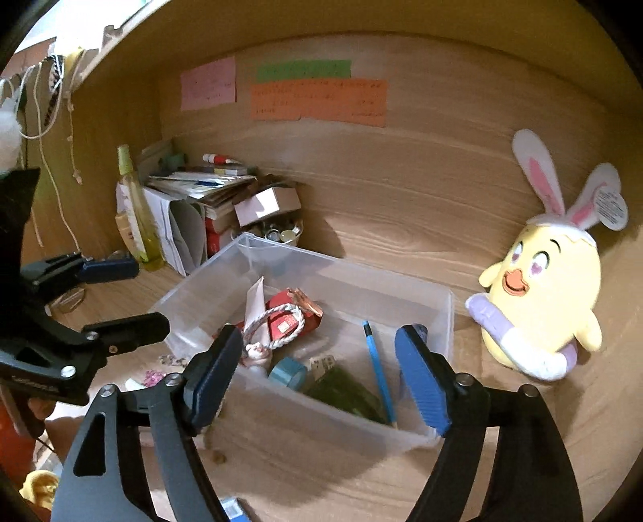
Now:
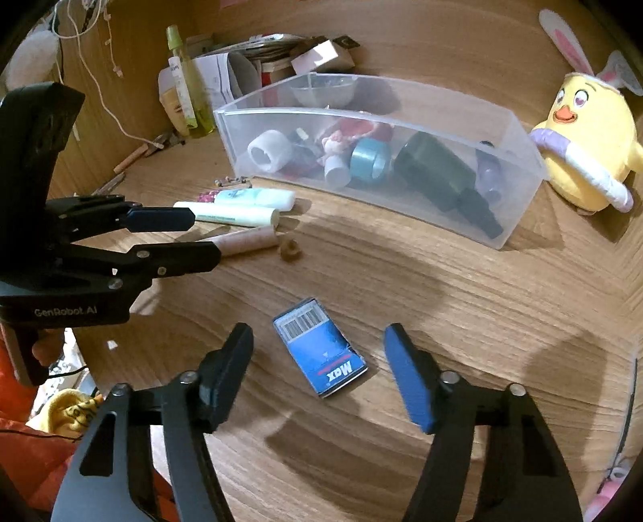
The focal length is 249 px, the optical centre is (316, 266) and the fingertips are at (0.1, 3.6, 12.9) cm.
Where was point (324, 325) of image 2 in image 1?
[240, 516]
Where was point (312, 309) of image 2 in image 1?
[231, 505]
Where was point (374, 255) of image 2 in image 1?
[281, 467]
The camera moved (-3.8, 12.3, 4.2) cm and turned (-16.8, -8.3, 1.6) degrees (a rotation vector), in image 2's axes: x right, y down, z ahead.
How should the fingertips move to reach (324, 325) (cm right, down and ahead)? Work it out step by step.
Same point in image 1: (240, 516)
Lens distortion: too large to triangulate
Depth by eye ≈ 12.5 cm
Right of the camera = (x − centre x) × depth ÷ focal length = (324 − 316) × 12.5 ÷ 249 = 0.4 cm
Down from the camera = (y − centre y) × depth ÷ focal length = (325 − 266) × 12.5 ÷ 249 = 3.0 cm
From the fingertips = (right, down, depth) − fingertips = (0.4, 3.0, 12.5) − (0.1, 3.6, 12.9) = (0.3, -0.6, -0.4) cm
Between the fingers? yes
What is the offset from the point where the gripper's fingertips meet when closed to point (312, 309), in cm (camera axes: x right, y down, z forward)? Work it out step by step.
Same point in image 1: (231, 505)
Lens distortion: too large to triangulate
Depth by eye ≈ 13.1 cm
Right of the camera = (x − centre x) × depth ÷ focal length = (312 − 316) × 13.1 ÷ 249 = -0.2 cm
Down from the camera = (y − centre y) × depth ÷ focal length = (309 − 266) × 13.1 ÷ 249 = 2.3 cm
From the fingertips = (right, down, depth) − fingertips = (-0.2, 2.3, 13.1) − (0.1, 3.6, 12.9) = (-0.3, -1.3, 0.2) cm
Between the fingers? maybe
